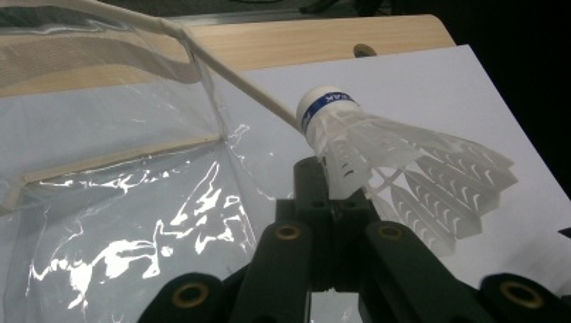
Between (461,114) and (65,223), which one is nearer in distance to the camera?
(65,223)

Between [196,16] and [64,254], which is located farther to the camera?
[196,16]

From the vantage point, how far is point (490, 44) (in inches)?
37.65

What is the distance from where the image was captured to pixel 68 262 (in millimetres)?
290

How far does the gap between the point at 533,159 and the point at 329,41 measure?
0.42 m

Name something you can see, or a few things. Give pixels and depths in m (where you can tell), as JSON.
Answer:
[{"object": "bag", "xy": [132, 207], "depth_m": 0.323}, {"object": "shuttlecock", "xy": [386, 156]}]

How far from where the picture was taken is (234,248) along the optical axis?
0.34 m

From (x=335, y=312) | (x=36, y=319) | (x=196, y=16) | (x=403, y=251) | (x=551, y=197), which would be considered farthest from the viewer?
(x=196, y=16)

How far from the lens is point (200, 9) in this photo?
53.81 inches

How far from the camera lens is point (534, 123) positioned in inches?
30.38

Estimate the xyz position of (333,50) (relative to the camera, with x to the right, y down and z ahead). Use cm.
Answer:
(8.3, -19.1, 52.9)

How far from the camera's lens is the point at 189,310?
52mm

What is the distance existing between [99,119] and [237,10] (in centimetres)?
126.6

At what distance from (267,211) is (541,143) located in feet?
2.52

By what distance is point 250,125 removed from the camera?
0.40 metres

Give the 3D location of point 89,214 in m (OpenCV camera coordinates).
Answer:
(-0.197, 0.053, 0.309)

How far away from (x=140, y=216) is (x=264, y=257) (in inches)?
11.81

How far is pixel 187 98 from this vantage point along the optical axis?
38.8 centimetres
